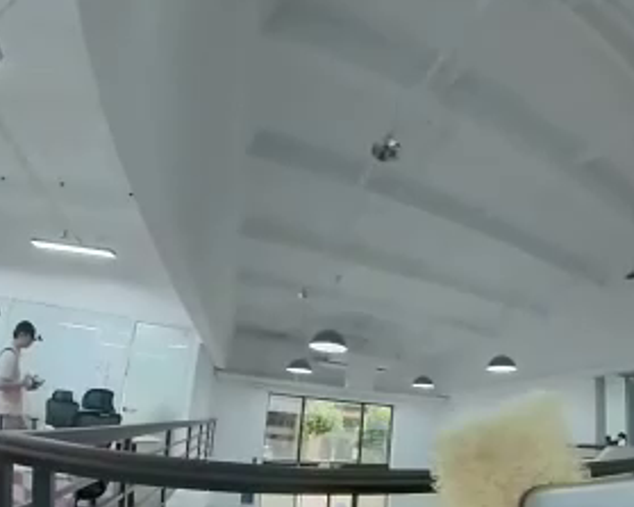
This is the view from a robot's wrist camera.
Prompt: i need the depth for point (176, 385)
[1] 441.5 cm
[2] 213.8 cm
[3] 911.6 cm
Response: 1

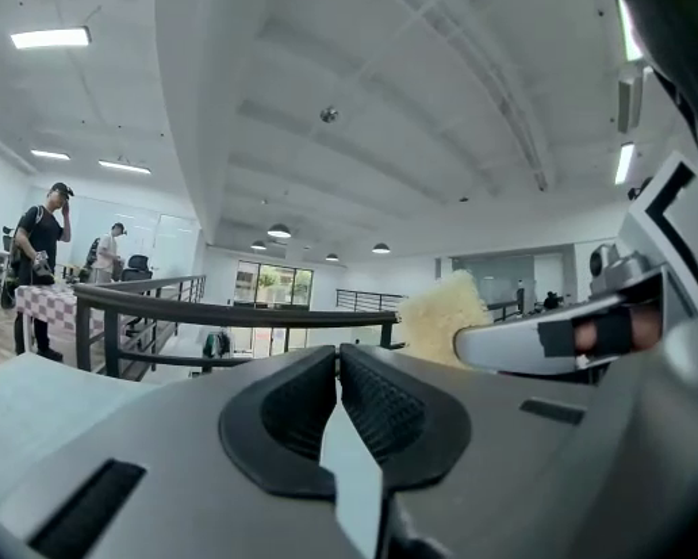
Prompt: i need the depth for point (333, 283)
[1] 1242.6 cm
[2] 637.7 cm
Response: 2

